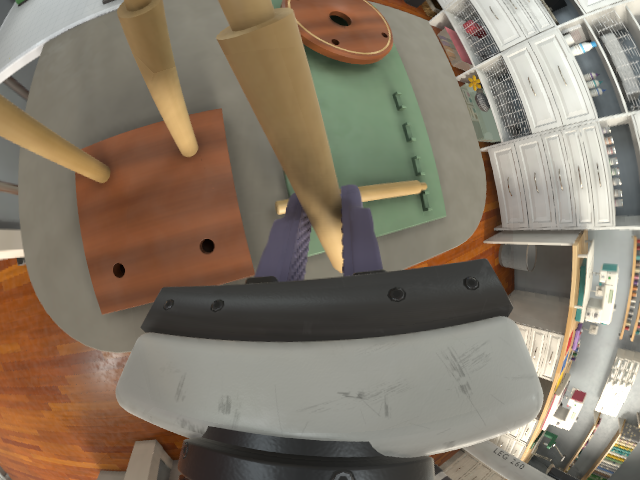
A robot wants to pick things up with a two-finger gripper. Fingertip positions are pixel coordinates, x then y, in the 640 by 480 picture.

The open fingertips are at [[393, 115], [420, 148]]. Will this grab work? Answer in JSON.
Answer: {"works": true}

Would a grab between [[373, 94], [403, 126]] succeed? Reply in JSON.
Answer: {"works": false, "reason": "finger_hits_object"}

